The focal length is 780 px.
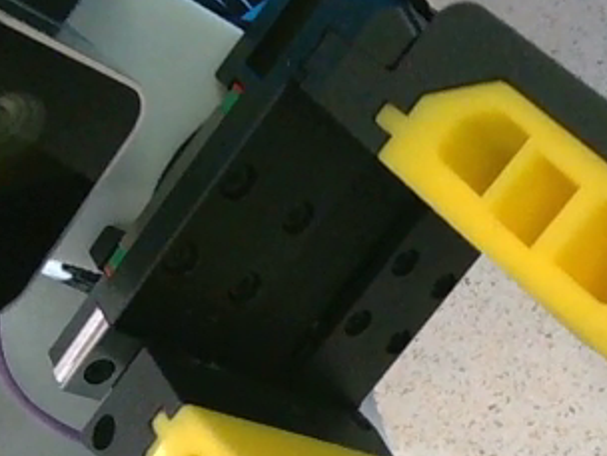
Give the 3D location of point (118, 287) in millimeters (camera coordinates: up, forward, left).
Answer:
(-11, 144, 33)

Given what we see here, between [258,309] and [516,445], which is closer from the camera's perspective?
[258,309]

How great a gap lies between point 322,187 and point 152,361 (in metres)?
0.043

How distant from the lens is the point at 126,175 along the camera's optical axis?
6.25 inches

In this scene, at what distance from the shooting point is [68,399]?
2.108ft

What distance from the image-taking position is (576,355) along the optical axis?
0.435 metres

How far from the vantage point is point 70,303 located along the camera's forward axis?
0.697 metres

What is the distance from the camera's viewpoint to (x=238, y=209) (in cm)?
13.8

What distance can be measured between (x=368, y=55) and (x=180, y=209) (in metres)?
0.042

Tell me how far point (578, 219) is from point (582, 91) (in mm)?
19

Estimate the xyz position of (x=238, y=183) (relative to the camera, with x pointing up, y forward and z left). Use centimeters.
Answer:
(0.7, 13.7, 1.1)

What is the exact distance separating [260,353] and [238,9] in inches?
26.03

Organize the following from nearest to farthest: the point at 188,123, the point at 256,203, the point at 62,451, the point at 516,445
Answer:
the point at 256,203
the point at 188,123
the point at 516,445
the point at 62,451

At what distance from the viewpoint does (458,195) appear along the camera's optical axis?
10.9 cm

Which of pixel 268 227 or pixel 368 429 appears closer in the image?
pixel 268 227

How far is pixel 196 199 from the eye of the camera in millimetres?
136

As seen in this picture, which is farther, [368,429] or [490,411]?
[490,411]

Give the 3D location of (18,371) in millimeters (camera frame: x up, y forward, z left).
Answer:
(-124, 690, 245)

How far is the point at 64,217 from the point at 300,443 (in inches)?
2.21

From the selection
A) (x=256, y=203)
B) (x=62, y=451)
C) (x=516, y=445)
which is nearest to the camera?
(x=256, y=203)

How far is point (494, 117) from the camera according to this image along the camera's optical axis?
0.111 meters

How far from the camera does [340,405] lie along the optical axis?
0.564 ft
